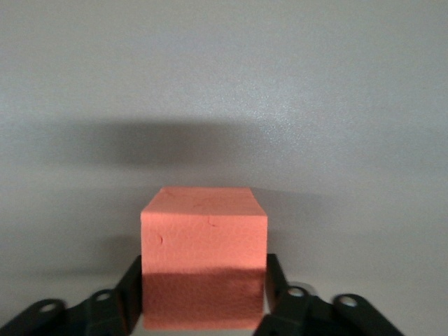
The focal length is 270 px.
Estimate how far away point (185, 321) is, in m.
0.13
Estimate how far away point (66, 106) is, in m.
0.17
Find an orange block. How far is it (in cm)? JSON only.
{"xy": [204, 234], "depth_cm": 12.5}
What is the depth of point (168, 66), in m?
0.17
